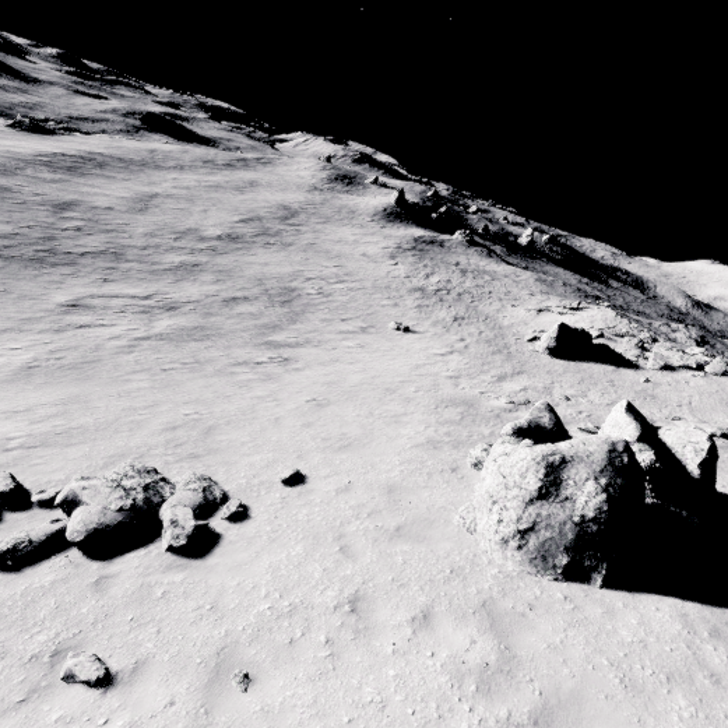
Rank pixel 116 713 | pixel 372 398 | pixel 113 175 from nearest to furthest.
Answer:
1. pixel 116 713
2. pixel 372 398
3. pixel 113 175

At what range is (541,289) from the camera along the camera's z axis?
178 ft

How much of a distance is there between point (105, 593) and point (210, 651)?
2254 millimetres

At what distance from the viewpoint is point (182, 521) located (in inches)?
338

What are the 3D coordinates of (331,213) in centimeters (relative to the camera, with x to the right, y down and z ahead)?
(-524, -2460, 7323)

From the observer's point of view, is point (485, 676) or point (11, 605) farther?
point (11, 605)

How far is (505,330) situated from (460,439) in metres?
22.1

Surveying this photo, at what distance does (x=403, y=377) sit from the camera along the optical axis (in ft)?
71.0

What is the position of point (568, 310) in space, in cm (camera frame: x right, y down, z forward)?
(1705, -443, 3769)

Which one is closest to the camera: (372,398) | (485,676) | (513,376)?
(485,676)

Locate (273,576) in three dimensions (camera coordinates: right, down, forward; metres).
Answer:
(-1.59, 3.72, 7.75)

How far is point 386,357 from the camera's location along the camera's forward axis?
25372mm

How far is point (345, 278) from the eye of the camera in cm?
4341

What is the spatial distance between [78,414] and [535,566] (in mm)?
13448

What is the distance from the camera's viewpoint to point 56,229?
120 feet

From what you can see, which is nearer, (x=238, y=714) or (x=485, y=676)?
(x=238, y=714)

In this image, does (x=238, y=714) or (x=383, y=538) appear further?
(x=383, y=538)

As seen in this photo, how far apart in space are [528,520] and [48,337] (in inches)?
866

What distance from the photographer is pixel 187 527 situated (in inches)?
334

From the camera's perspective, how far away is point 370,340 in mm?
28612

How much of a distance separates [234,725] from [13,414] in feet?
41.2

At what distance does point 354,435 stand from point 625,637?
28.7 ft

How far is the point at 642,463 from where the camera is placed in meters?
10.0
